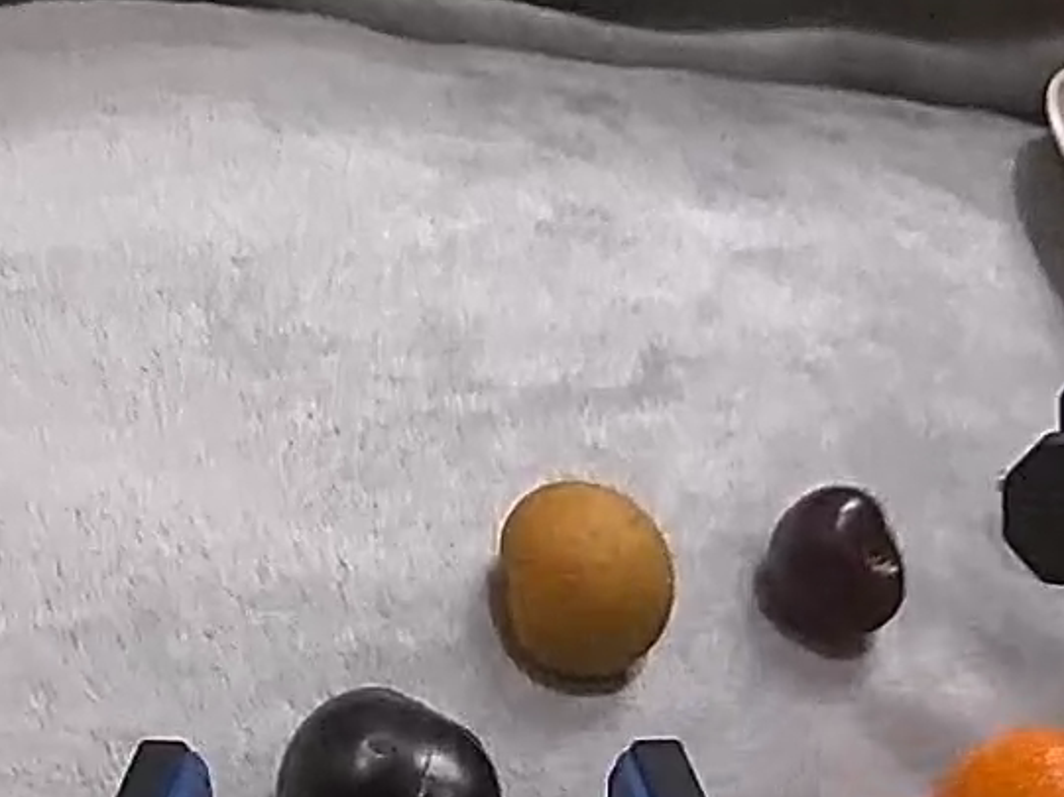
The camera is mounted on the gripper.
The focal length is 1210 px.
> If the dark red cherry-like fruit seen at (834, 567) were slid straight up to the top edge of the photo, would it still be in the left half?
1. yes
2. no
2. no
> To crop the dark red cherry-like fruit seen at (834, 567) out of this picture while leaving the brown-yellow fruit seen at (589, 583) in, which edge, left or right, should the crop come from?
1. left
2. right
2. right
